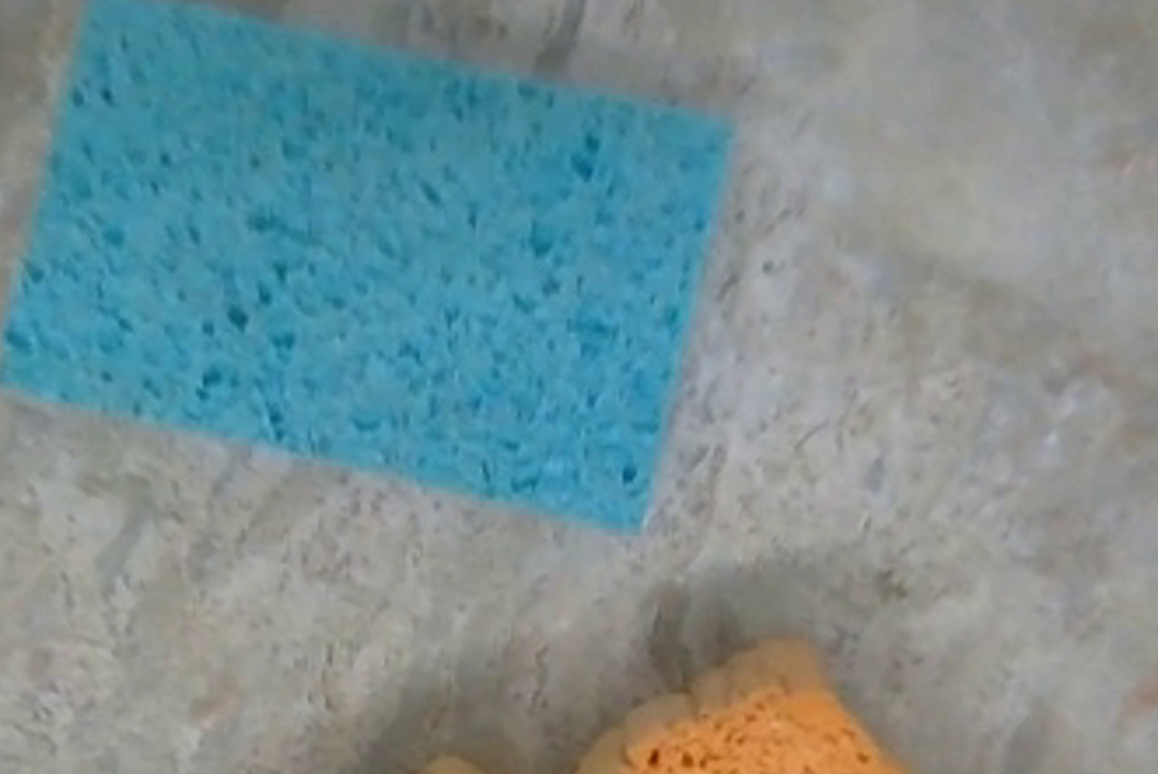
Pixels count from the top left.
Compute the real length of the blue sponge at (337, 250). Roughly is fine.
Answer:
5 in
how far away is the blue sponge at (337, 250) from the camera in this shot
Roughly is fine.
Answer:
10 in
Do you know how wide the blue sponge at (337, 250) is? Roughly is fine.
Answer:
3 in
